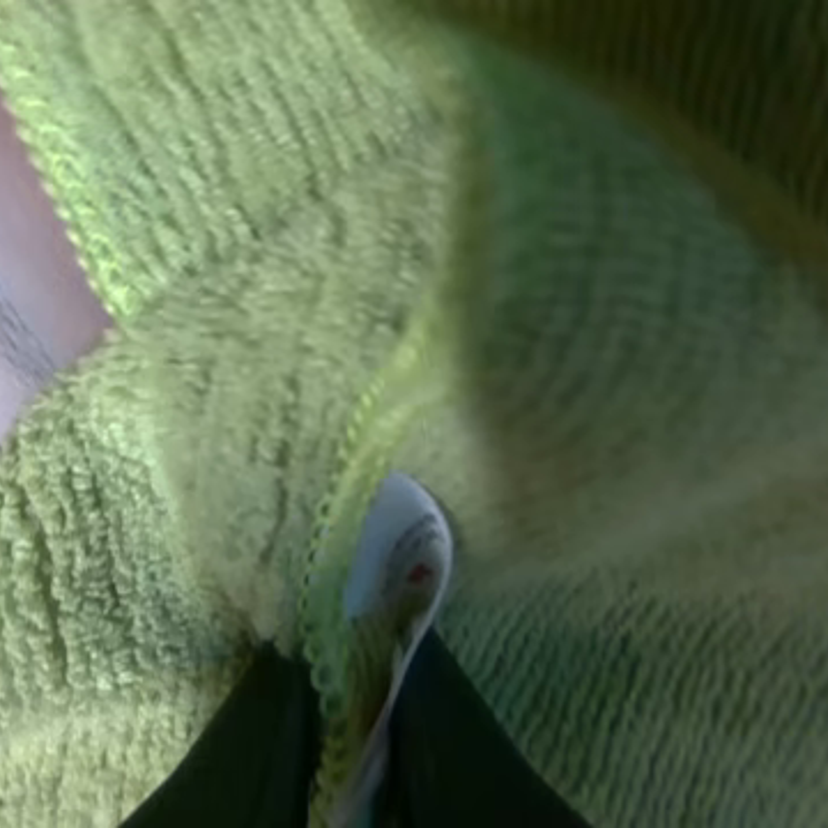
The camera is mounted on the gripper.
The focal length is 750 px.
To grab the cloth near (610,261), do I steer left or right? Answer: right
